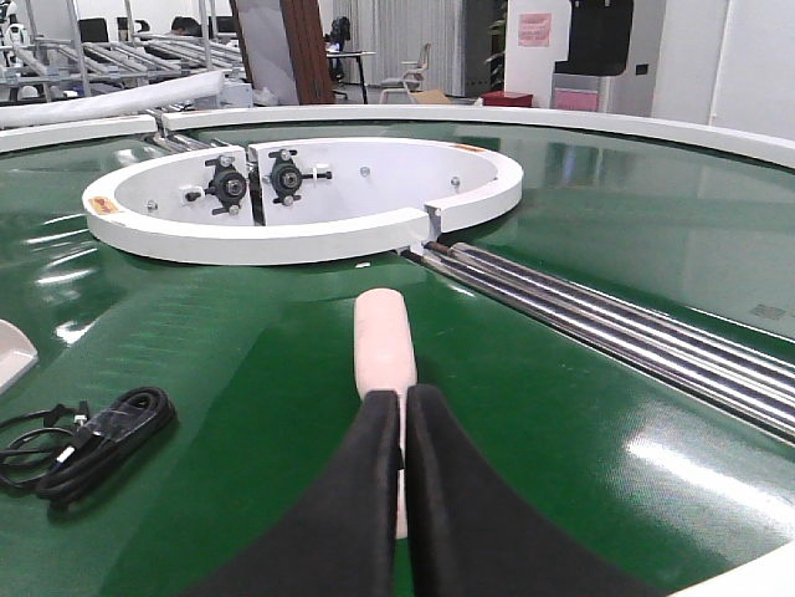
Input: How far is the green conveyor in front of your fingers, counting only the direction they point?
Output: approx. 18.4 cm
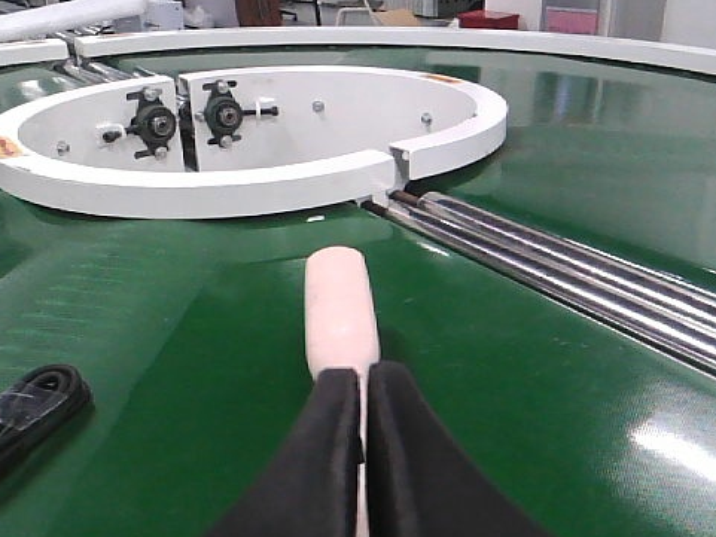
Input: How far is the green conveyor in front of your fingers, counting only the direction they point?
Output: approx. 18.4 cm
